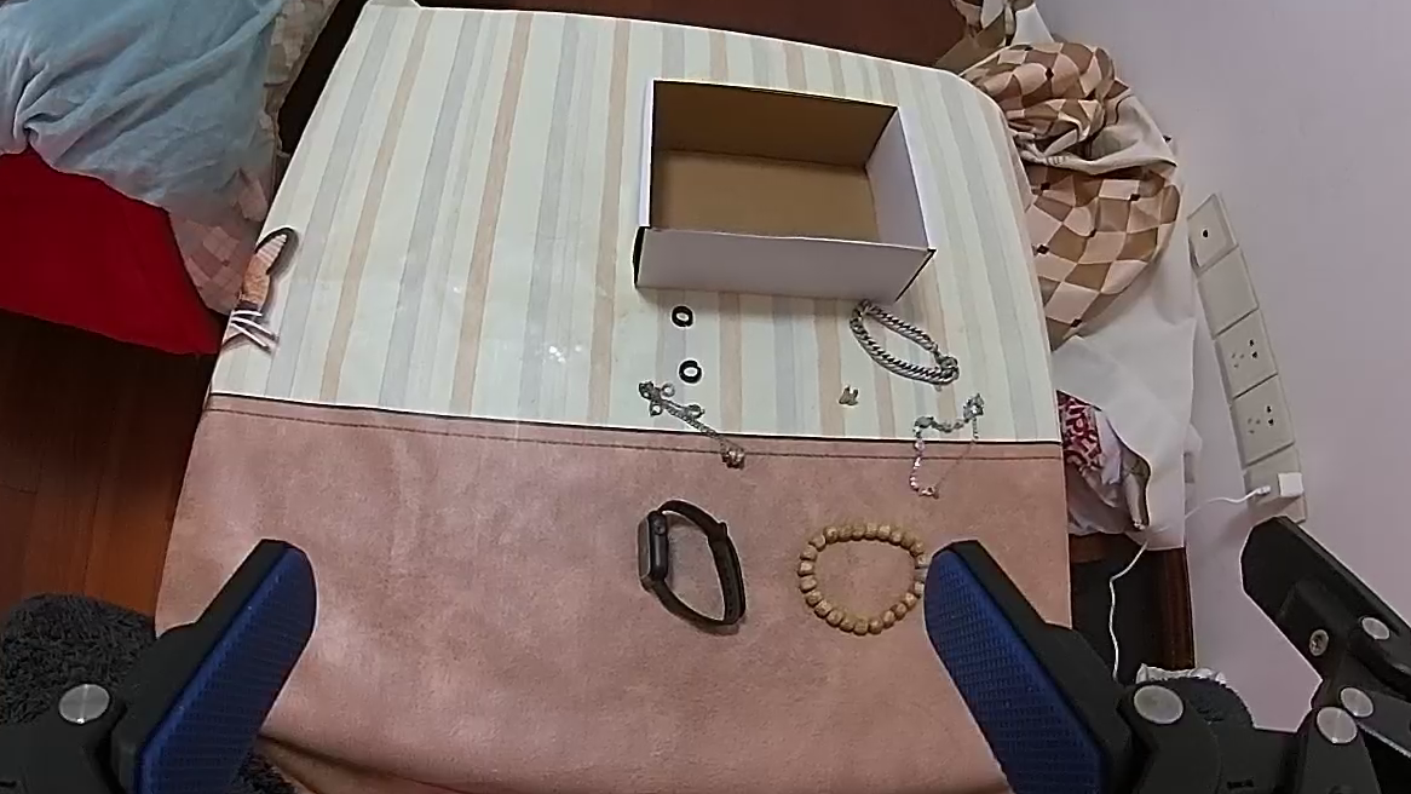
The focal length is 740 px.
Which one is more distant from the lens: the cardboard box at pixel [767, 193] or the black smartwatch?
cardboard box

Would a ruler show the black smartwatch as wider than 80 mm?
no

